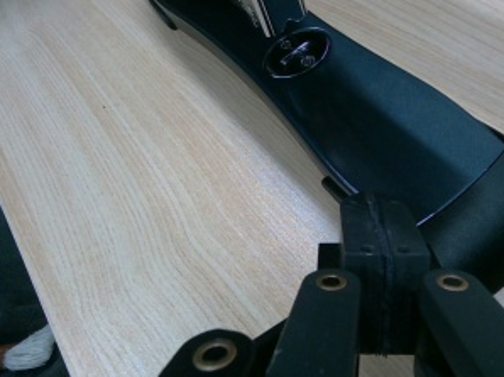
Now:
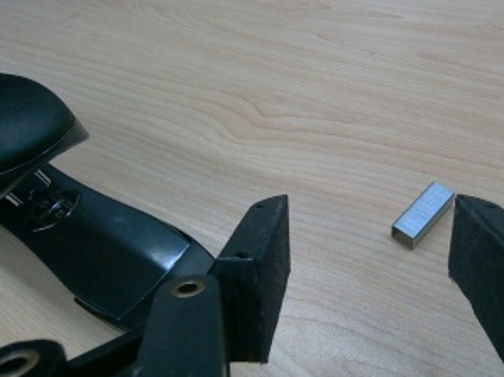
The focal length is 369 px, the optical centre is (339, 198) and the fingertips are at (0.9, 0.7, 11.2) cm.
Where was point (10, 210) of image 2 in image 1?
[246, 36]
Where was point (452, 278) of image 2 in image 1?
out of view
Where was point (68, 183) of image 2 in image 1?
[313, 21]
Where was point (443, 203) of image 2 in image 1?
out of view
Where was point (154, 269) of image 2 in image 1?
[449, 171]
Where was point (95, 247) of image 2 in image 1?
[357, 117]
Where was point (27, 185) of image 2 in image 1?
[285, 9]
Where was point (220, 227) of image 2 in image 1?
out of view
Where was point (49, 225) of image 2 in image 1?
[293, 74]
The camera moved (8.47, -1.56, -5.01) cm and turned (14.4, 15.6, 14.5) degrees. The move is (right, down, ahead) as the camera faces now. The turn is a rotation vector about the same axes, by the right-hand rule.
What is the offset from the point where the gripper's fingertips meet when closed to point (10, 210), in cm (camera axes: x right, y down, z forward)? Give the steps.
In image 1: (246, 36)
Lens distortion: small
With the camera's turn undone = (246, 36) rotated by (-14.4, -15.6, -14.5) degrees = (110, 166)
Disparity in x = 110 - 10 = 100 px
Pixels from centre = 110 - 339 = -229 px
Depth = (focal length × move right - pixels from centre × move ahead) / disparity = (369 × 8.47 - (-229) × (-5.01)) / 100 = (3125.43 - 1147.29) / 100 = 1978.14 / 100 = 19.8 cm
Right of the camera ≈ -17.8 cm
Down from the camera ≈ 0.6 cm
Offset = (right, down, depth) - fingertips = (-17.8, 0.6, 19.8) - (0.9, 0.7, 11.2) = (-18.7, -0.1, 8.6) cm
Is that point where the fingertips would close? no
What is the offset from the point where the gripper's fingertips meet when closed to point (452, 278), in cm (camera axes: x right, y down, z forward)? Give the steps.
In image 1: out of view, so can't triangulate
Depth by eye ≈ 9.8 cm
Right of the camera = (x - centre x) × depth / focal length = (452 - 339) × 9.8 / 369 = 3.0 cm
Down from the camera = (y - centre y) × depth / focal length = (278 - 198) × 9.8 / 369 = 2.1 cm
Offset = (right, down, depth) - fingertips = (3.0, 2.1, 9.8) - (0.9, 0.7, 11.2) = (2.1, 1.4, -1.4) cm
Is that point where the fingertips would close? maybe
